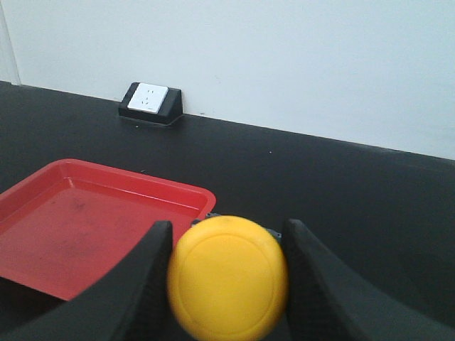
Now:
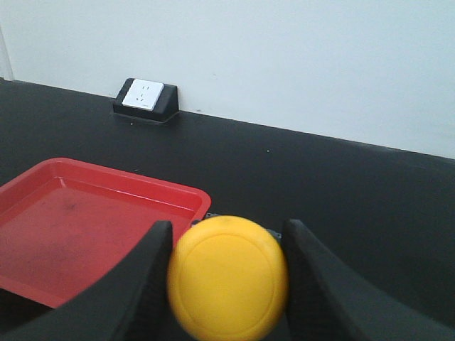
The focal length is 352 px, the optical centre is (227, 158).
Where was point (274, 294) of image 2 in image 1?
on the gripper
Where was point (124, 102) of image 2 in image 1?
[129, 106]
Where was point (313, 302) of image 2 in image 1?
on the gripper
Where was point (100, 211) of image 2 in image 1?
[108, 210]
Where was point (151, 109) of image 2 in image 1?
[155, 112]
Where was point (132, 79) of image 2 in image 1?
[137, 83]
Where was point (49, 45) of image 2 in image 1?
[56, 50]
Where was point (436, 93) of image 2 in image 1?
[433, 95]
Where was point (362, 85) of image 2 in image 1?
[362, 88]
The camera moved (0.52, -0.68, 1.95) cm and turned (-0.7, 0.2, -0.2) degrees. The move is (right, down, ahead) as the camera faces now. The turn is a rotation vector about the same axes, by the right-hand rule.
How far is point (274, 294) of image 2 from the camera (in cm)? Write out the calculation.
In image 1: it moves with the camera, so can't triangulate
Estimated depth: about 7.5 cm
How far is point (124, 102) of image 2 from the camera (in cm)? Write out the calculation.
In image 1: (129, 106)
Lens distortion: small
With the camera's turn undone = (129, 106) rotated by (0.7, -0.2, 0.2) degrees = (128, 101)
Parallax in x = 128 - 124 = 4 px, too small to triangulate
Estimated depth: about 91.0 cm
